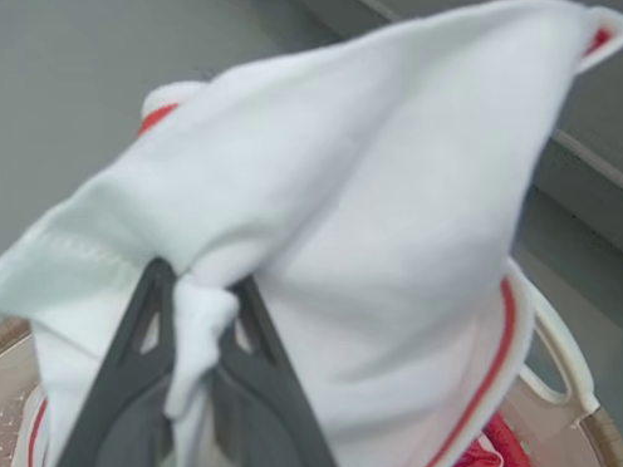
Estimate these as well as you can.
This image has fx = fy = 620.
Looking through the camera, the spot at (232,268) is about 3.6 inches away.
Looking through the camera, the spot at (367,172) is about 3.9 inches away.
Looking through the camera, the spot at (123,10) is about 23.0 inches away.
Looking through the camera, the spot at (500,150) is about 4.0 inches away.
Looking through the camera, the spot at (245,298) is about 3.6 inches away.
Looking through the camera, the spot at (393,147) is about 3.9 inches away.
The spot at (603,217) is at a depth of 18.3 inches.
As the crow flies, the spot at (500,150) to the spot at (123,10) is 22.3 inches.
